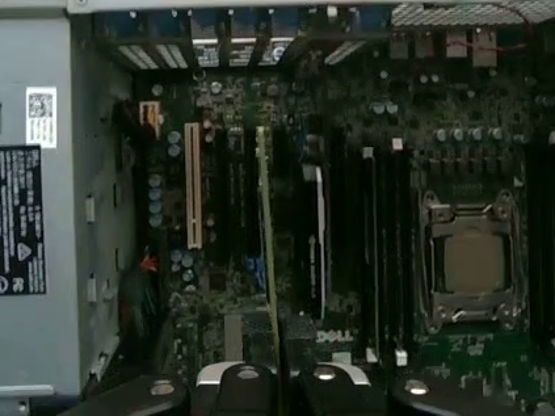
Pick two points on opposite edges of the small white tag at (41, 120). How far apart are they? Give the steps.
Physical size: about 2.5 cm
Opposite edges: (41, 87), (41, 146)
Size in pixels = 146 - 87 = 59 px
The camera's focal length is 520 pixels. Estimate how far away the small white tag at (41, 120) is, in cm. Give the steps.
Distance from the camera = focal length * physical size / size in pixels = 520 * 2.5 / 59 = 22.0 cm
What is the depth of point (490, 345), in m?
0.376
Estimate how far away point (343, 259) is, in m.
0.372
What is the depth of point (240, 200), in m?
0.369
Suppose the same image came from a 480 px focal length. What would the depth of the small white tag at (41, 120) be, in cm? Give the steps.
Distance from the camera = focal length * physical size / size in pixels = 480 * 2.5 / 59 = 20.3 cm
